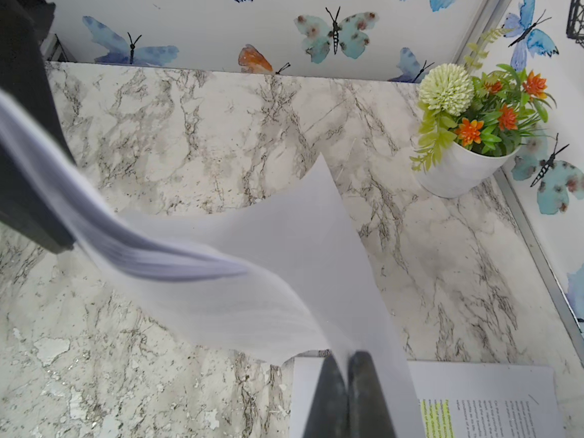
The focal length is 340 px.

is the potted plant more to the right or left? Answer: right
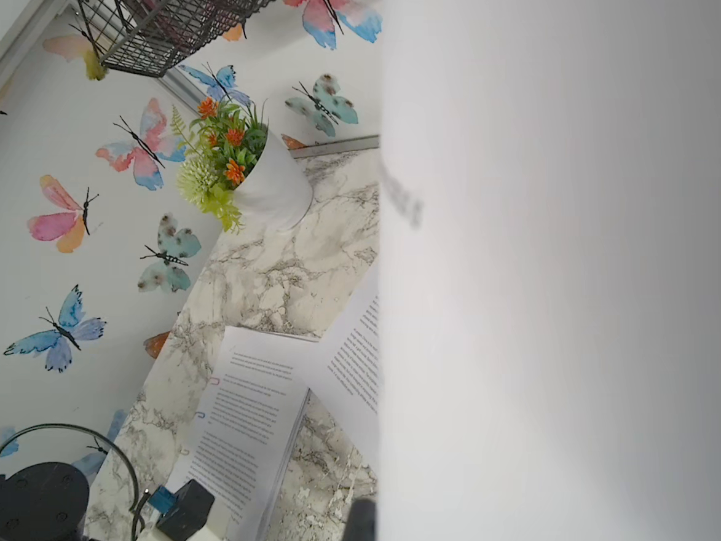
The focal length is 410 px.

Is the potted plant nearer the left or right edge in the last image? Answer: left
